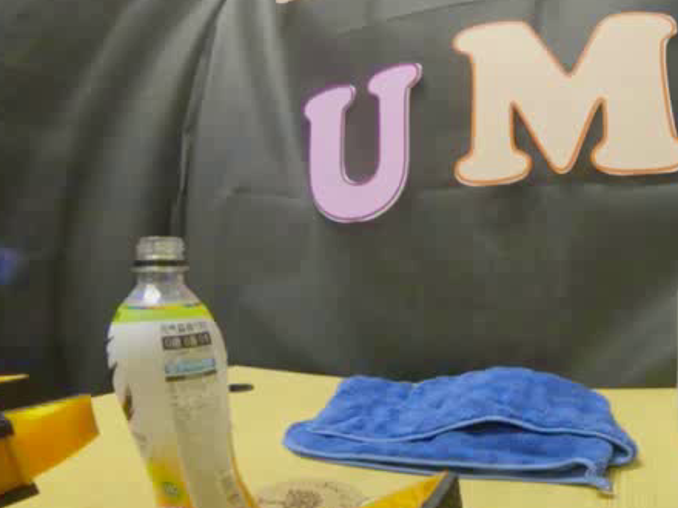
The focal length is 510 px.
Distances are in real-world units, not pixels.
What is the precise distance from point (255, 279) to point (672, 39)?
0.994m

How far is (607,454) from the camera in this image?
1.049ft

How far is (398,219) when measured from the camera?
35.64 inches

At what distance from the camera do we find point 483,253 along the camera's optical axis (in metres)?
0.792

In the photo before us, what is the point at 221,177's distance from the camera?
1247 millimetres

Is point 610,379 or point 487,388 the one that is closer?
point 487,388

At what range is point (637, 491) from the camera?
0.279 metres

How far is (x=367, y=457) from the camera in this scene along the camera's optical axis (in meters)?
0.423

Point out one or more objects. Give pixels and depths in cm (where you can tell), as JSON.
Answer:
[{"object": "bottle", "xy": [179, 410]}, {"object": "round patterned coaster", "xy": [307, 501], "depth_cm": 34.0}, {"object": "folded blue towel", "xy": [466, 424], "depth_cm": 40.9}]

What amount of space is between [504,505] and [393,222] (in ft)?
2.169

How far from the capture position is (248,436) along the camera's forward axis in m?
0.551

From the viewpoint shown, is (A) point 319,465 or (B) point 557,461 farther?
(A) point 319,465

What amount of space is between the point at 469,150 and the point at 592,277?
0.331 metres

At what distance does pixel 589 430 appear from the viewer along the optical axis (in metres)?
0.359

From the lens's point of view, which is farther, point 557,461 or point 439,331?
point 439,331

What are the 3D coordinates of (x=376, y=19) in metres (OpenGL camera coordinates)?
(0.021, 0.583, -1.012)

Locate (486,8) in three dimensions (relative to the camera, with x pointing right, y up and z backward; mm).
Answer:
(224, 547, -840)

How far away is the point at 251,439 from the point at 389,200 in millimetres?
549
